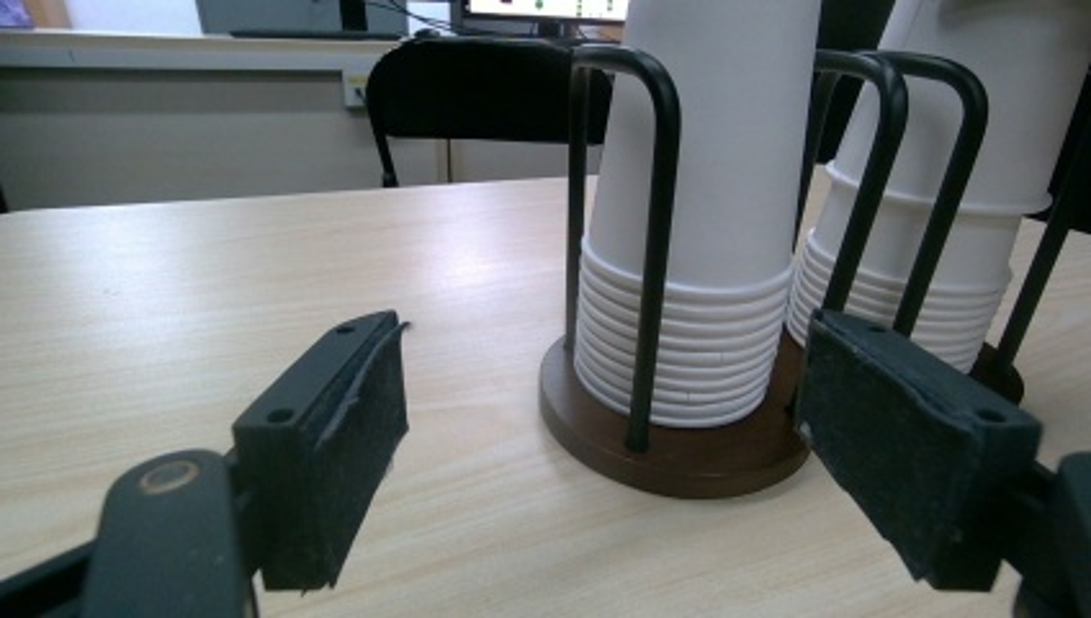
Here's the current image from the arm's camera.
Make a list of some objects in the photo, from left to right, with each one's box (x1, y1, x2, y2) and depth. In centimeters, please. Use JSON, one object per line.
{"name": "wall power outlet", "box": [342, 70, 368, 108], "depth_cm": 138.5}
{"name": "black chair", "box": [365, 36, 612, 188], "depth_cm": 94.2}
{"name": "white paper cup", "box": [589, 0, 821, 288], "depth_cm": 15.1}
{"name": "white paper cup", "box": [834, 0, 1091, 216], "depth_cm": 17.5}

